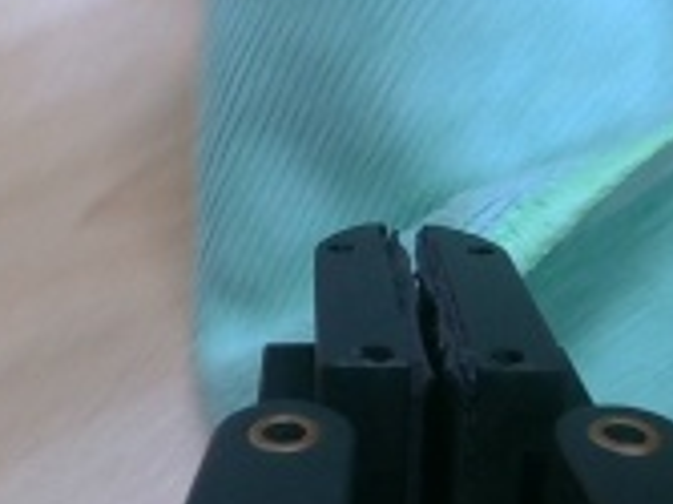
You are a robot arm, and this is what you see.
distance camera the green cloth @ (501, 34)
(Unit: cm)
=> 17.6
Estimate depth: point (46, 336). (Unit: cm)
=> 15.4
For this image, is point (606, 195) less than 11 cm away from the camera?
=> no
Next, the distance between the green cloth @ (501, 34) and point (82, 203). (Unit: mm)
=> 88
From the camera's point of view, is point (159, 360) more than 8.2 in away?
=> no
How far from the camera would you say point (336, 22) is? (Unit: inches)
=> 6.7
